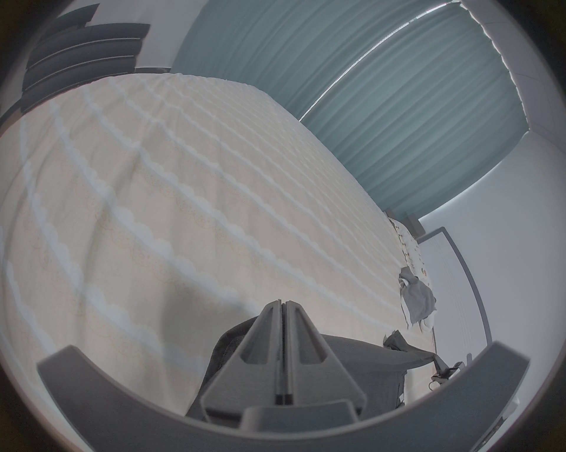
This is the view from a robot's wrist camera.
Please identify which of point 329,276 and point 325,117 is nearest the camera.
Point 329,276.
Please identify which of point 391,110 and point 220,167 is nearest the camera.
Point 220,167.
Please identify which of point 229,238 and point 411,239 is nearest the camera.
Point 229,238.
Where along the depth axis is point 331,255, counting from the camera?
317 mm.
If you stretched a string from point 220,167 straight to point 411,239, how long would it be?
1476 mm.
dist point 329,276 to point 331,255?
53 mm.
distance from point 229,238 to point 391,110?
1622 mm.
